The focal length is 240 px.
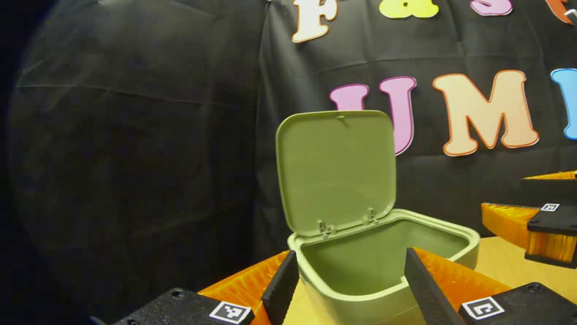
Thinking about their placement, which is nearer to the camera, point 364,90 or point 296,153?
point 296,153

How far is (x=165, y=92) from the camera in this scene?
56.0cm

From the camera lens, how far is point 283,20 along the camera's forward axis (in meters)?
0.871

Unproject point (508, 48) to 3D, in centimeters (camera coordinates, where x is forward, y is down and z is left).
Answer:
(39.8, -43.0, -68.6)

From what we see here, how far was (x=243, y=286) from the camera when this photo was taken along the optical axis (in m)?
0.100

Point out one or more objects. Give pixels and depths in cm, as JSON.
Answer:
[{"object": "wooden desktop", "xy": [511, 255], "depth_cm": 37.3}, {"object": "pale green desktop garbage bin", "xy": [380, 277], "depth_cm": 36.7}]

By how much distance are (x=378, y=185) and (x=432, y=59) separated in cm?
56.9

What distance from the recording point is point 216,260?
699mm

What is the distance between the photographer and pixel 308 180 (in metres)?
0.317

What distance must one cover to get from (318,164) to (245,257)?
69.2 centimetres

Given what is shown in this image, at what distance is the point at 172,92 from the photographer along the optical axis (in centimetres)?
57.9

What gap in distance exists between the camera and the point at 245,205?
86.0 centimetres

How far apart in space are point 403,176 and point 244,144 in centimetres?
58.4

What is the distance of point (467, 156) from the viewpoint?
547mm

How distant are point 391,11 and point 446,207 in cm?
83.7

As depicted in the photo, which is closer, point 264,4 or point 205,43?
point 205,43

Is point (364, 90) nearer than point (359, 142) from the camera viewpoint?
No

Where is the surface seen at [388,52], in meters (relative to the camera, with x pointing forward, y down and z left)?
(0.646, -0.430, -0.321)
